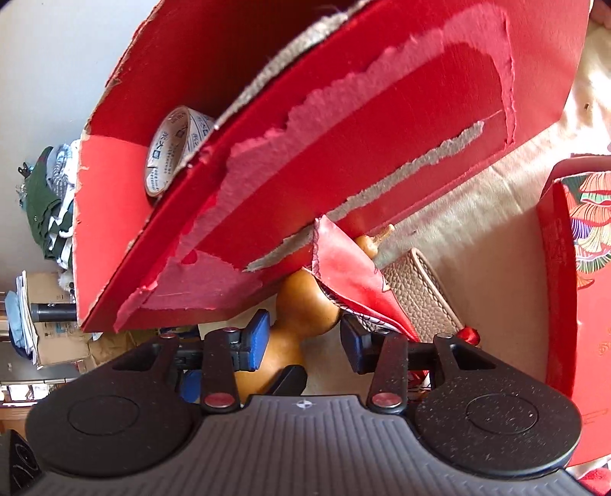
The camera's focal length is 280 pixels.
Estimate depth: pixel (273,443). (Unit: cm) Digits only.
Answer: 4.4
Is pixel (215,146) nearer the camera than pixel (232,18), or is it the reverse?
Answer: pixel (215,146)
I want to know how far pixel (247,338) is from the camera. (Unit: cm) Digits only.
Answer: 9.9
What's the camera depth reading for pixel (525,278), in cm? Digits only.
Answer: 12.4
distance camera pixel (222,346)
(Unit: cm) Digits only.
Answer: 8.2
What's the depth to pixel (173,127), in cm? Digits only.
Answer: 25.4
Distance between pixel (222,346) and pixel (247,338) please
(Unit: cm) Digits only.
Answer: 1.8
